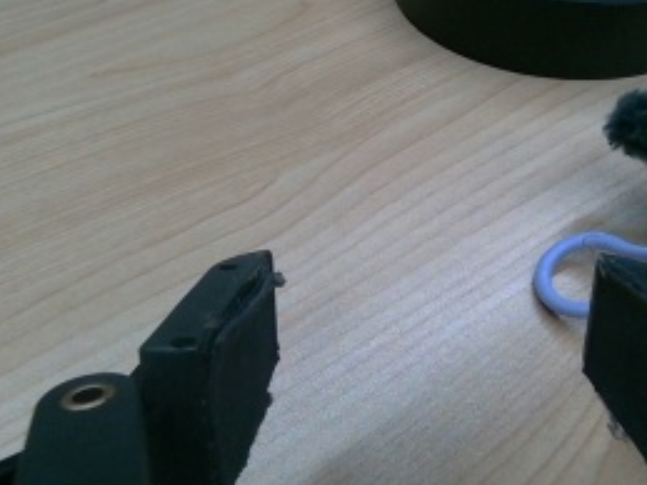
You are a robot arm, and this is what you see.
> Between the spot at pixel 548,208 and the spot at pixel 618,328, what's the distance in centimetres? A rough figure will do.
9 cm
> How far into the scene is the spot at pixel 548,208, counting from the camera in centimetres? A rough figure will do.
16 cm
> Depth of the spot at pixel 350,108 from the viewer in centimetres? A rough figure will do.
20 cm
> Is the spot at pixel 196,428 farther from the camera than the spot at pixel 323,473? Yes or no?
No
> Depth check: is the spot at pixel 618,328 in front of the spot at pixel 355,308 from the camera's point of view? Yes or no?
Yes
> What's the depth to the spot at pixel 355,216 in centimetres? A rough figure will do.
17 cm
